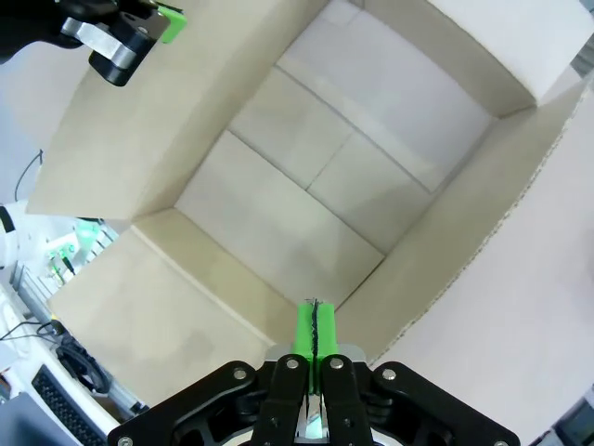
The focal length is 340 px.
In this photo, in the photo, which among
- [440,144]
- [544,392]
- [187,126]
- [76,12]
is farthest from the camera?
[544,392]

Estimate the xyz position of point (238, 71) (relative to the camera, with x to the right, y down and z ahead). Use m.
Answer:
(-0.060, -0.160, 0.307)

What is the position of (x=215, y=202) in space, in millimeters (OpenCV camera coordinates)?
(-104, -36, 409)

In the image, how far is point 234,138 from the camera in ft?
1.28

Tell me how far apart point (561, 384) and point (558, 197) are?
0.31m

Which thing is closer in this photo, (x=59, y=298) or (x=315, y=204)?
(x=59, y=298)

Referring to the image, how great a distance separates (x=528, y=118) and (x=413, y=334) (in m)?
0.29

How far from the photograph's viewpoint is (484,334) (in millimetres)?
396

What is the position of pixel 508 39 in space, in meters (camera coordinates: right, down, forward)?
(0.187, -0.172, 0.226)

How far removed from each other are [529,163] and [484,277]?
0.21 m

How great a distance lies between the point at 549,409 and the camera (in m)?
0.40

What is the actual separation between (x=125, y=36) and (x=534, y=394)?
634 mm

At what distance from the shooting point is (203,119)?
1.046 ft

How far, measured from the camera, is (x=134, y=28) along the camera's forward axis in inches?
4.27

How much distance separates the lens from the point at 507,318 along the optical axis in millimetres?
387

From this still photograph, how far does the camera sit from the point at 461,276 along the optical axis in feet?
1.27

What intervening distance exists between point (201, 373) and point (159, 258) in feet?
0.40

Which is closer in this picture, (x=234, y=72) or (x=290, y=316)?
(x=234, y=72)

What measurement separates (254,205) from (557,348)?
493 millimetres

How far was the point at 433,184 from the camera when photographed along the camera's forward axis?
0.37 meters

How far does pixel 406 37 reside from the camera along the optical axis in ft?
1.10

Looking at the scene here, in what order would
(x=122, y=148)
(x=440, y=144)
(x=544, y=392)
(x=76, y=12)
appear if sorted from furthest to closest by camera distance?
(x=544, y=392) → (x=440, y=144) → (x=122, y=148) → (x=76, y=12)

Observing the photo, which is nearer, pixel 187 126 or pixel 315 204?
pixel 187 126
